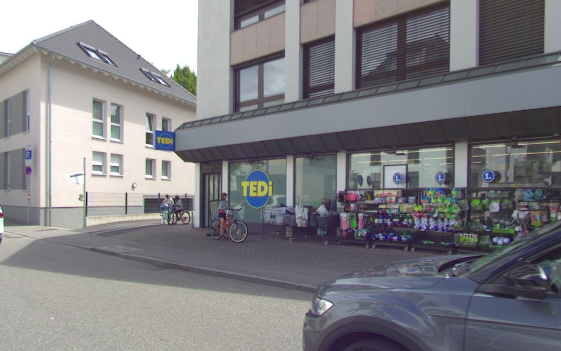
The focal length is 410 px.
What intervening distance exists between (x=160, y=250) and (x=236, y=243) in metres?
2.17

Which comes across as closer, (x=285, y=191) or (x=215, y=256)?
(x=215, y=256)

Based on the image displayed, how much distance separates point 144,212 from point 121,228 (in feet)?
31.0

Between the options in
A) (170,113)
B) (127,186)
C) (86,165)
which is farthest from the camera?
(170,113)

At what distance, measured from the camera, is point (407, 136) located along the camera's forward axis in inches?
383

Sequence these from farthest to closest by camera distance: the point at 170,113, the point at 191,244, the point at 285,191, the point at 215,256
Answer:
the point at 170,113
the point at 285,191
the point at 191,244
the point at 215,256

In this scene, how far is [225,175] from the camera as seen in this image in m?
15.0

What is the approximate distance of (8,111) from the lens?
23479 millimetres

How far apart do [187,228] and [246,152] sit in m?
5.00

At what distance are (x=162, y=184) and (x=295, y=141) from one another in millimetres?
18234

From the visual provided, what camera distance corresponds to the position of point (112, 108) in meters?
24.5

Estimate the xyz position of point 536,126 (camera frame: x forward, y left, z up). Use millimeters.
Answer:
(8104, -4927, 912)

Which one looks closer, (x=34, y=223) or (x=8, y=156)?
(x=34, y=223)

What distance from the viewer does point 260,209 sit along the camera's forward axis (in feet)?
45.6

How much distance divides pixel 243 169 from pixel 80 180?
8.60m

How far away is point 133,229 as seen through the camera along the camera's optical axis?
54.3ft

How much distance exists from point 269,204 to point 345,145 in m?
3.79

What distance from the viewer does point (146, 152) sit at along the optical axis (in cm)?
2642

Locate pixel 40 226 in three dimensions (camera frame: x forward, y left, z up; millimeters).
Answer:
(19112, 11449, -2383)

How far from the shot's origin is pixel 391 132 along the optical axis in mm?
9970

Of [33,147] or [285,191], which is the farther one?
[33,147]

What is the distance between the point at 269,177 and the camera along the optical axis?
13.6 metres

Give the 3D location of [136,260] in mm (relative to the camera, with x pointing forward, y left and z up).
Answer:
(10179, 3648, -2093)
